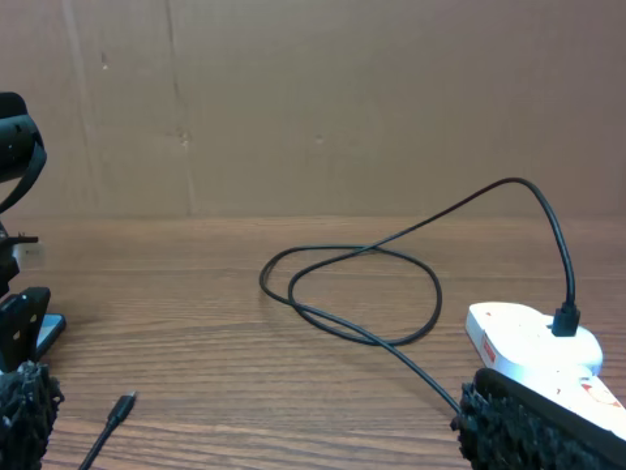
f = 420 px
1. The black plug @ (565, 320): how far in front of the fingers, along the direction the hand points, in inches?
6.6 inches ahead.
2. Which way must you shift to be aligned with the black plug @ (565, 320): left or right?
Should be right.
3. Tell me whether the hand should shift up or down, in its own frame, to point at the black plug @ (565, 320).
The gripper should go down.
